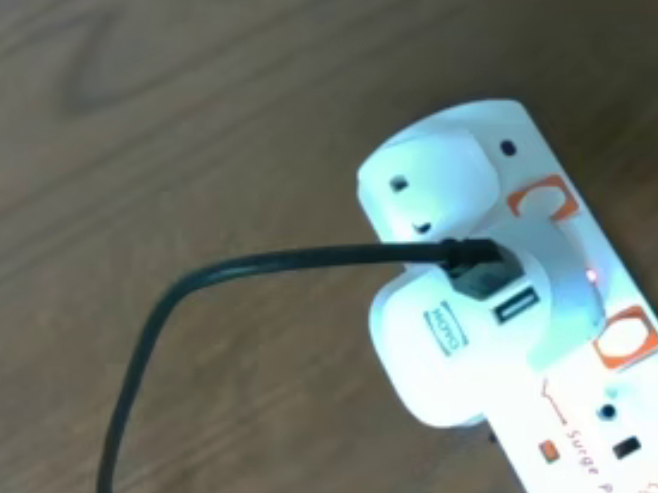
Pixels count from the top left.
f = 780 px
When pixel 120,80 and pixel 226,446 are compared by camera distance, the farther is pixel 120,80.
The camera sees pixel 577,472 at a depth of 23.2 cm.
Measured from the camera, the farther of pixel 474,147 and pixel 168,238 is pixel 168,238.
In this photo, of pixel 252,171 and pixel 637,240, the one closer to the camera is pixel 637,240.
